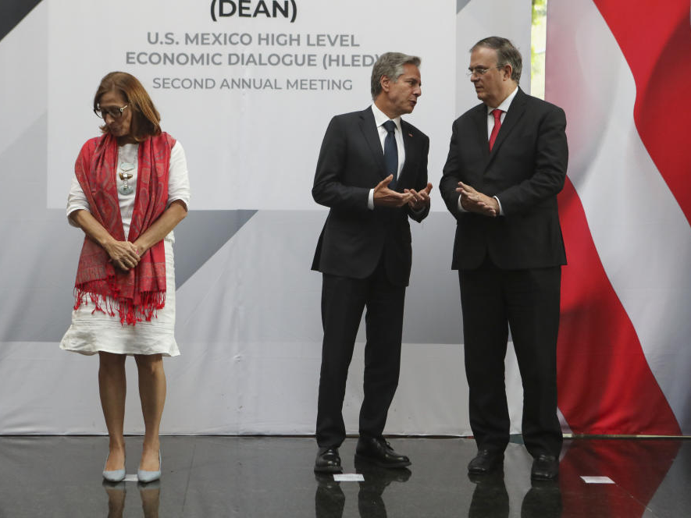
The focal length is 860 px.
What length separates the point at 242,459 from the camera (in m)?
3.88

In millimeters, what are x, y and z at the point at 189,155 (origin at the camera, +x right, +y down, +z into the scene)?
(-795, -526, 4387)

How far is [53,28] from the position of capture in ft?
14.2

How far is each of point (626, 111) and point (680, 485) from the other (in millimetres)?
1941

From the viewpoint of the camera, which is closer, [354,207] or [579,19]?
[354,207]

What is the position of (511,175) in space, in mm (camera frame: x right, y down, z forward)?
(686, -348, 3572)

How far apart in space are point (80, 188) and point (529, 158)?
182 cm

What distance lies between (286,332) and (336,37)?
1.53m

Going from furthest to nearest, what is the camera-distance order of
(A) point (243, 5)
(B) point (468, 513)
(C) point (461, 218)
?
1. (A) point (243, 5)
2. (C) point (461, 218)
3. (B) point (468, 513)

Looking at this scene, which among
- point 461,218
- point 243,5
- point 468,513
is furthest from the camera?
point 243,5

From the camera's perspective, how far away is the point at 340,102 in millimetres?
4422

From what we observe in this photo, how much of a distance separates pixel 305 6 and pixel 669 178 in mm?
2080

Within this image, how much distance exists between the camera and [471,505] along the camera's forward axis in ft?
10.4

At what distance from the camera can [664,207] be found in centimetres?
448

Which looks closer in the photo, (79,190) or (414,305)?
(79,190)

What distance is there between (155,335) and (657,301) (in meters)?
2.63

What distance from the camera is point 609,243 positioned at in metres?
4.48

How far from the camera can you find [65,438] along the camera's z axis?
4290mm

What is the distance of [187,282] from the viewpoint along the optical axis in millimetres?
4391

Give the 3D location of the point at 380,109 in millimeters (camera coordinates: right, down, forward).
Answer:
(153, -652, 3762)

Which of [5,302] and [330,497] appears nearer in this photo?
[330,497]

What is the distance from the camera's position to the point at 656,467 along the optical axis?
383cm

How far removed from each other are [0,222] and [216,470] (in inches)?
68.2
